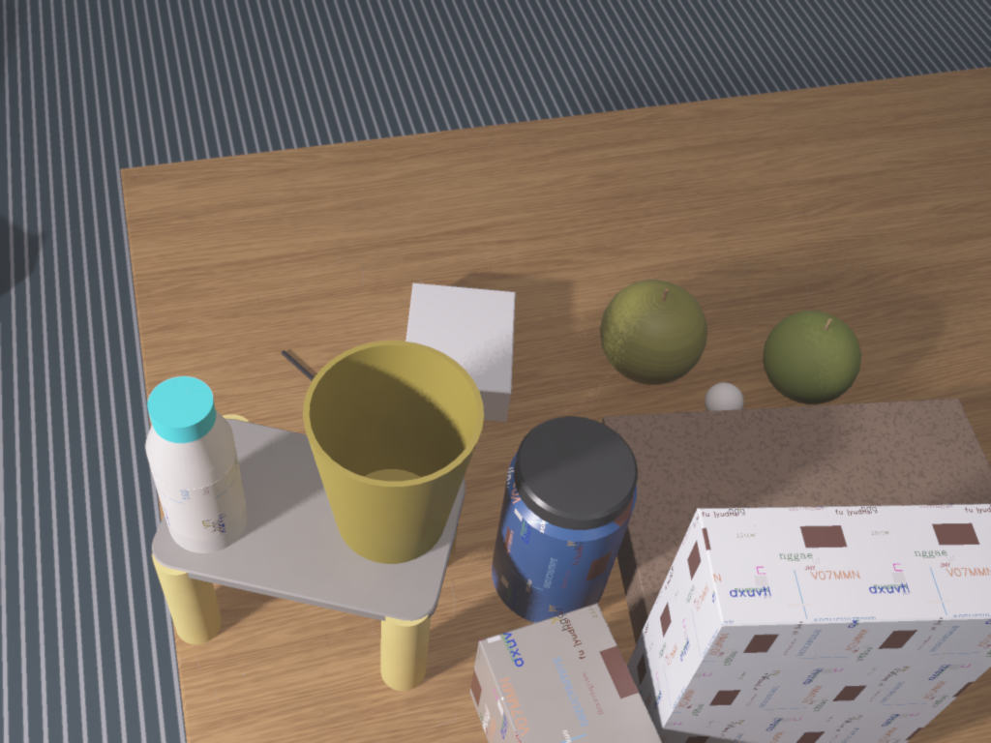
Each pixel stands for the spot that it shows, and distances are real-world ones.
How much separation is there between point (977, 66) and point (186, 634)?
7.496 feet

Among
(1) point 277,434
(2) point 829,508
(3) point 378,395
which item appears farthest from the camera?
(1) point 277,434

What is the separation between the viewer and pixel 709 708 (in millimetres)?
553

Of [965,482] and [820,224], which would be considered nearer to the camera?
[965,482]

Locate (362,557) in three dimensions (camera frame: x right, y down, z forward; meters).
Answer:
(-0.072, 0.101, 0.596)

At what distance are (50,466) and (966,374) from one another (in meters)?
1.250

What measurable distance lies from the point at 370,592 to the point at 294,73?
176.7cm

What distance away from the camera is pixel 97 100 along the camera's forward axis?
2069mm

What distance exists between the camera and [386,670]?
631mm

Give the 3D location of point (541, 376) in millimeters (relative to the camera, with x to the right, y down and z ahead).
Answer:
(33, 4, 797)

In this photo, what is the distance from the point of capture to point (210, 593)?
620 mm

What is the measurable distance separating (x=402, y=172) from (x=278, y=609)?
40.2 cm

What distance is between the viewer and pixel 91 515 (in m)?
1.534

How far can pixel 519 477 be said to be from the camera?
0.589 metres

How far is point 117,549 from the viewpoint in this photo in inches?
59.30

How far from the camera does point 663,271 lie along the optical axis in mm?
873

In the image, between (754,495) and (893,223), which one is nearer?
(754,495)
